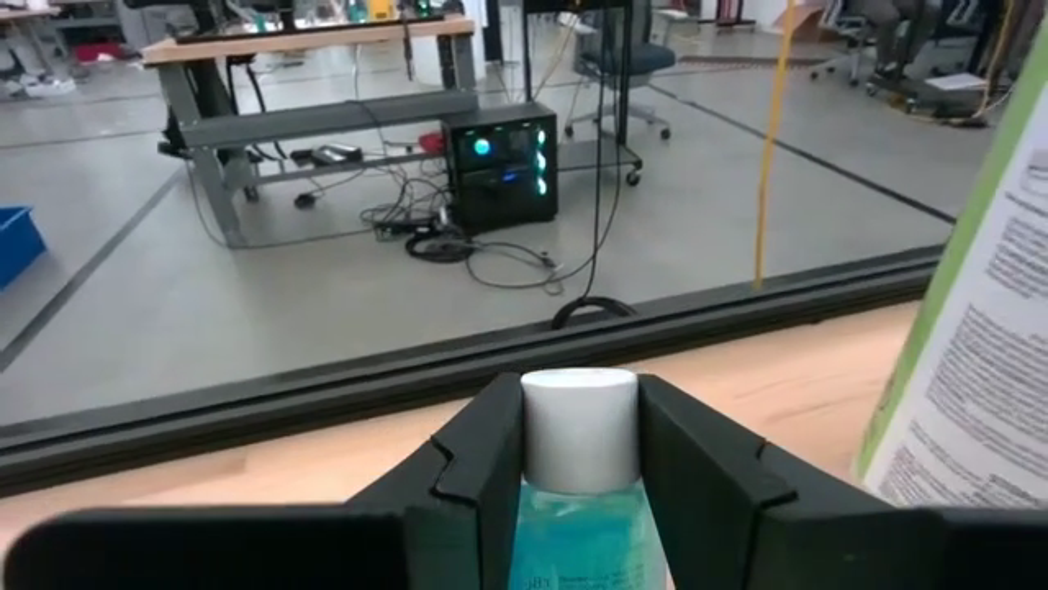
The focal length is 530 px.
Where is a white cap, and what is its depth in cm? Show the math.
Pixel: (580, 400)
Endpoints: (579, 369), (581, 493)
Apparent size = √((581 − 579)² + (493 − 369)²) = 124 px
Real size ≈ 2.3 cm
Distance from the camera = focal length × real size ÷ apparent size = 530 × 2.3 ÷ 124 = 9.8 cm
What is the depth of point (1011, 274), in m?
0.14
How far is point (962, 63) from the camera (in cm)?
378.7
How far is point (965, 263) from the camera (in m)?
0.15
